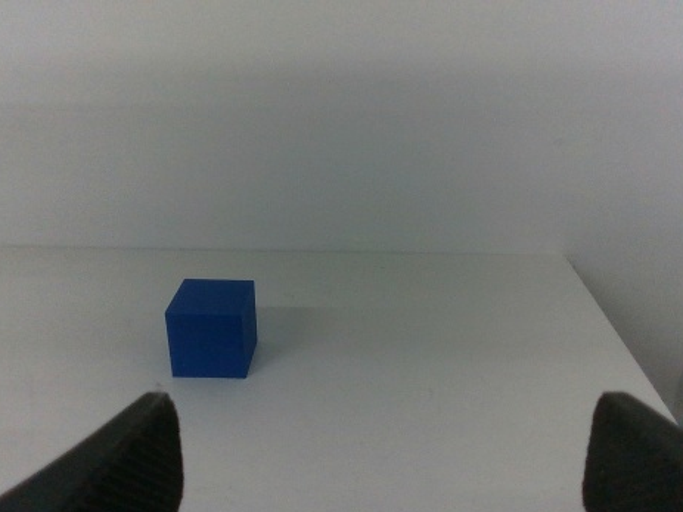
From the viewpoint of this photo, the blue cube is 43.8 centimeters away.
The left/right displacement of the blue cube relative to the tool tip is 9.8 centimeters left.
